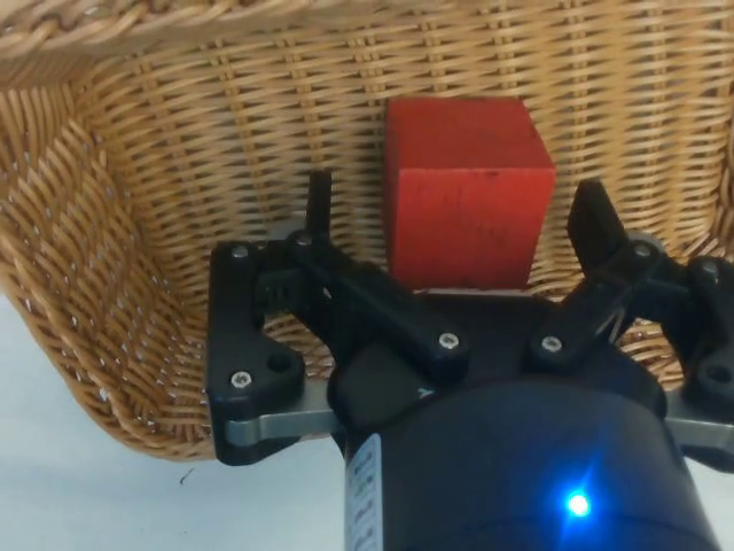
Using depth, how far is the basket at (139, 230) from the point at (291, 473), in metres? 0.200
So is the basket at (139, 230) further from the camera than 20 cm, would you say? Yes
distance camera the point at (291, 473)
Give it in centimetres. 42.3
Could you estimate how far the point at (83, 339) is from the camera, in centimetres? 25.6
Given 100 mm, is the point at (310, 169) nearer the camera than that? No
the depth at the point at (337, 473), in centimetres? 42.7
